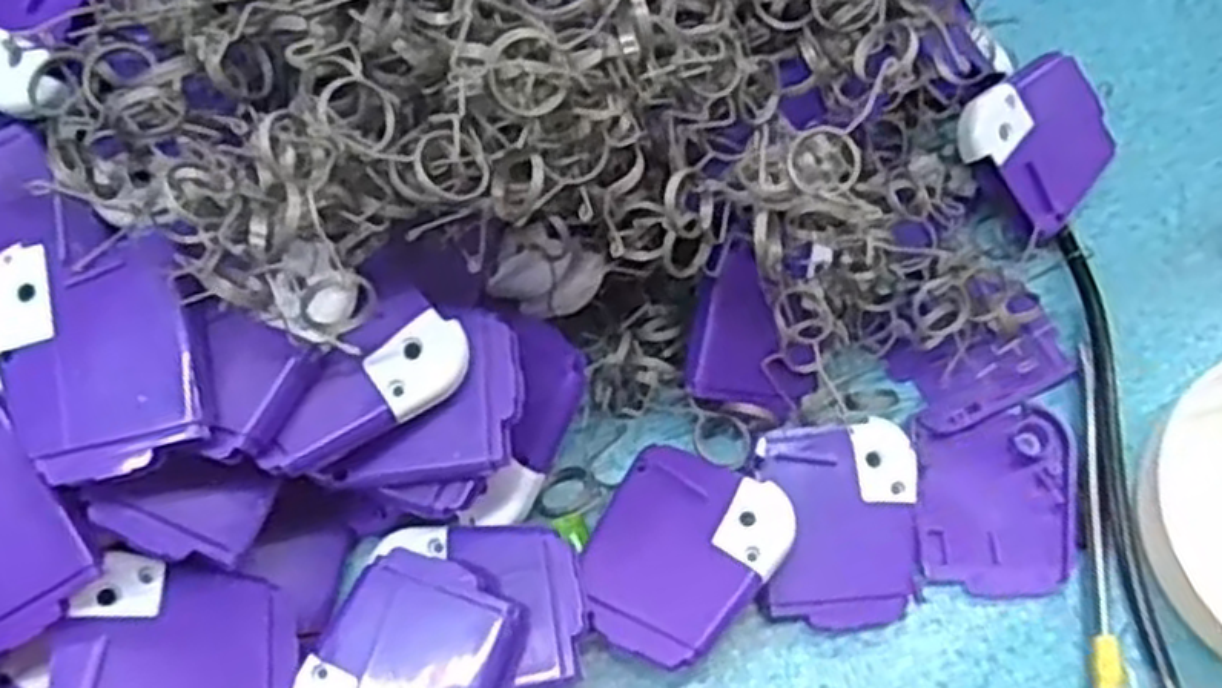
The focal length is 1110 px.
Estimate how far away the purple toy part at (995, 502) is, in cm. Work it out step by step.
Edges: (1008, 409), (1007, 598)
Real size ≈ 6.1 cm
Apparent size = √((1008 − 1007)² + (598 − 409)²) = 189 px
Distance from the camera = focal length × real size ÷ apparent size = 1110 × 6.1 ÷ 189 = 35.8 cm
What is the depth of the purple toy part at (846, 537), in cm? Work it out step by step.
Edges: (837, 426), (837, 630)
Real size ≈ 6.3 cm
Apparent size = 630 − 426 = 204 px
Distance from the camera = focal length × real size ÷ apparent size = 1110 × 6.3 ÷ 204 = 34.3 cm
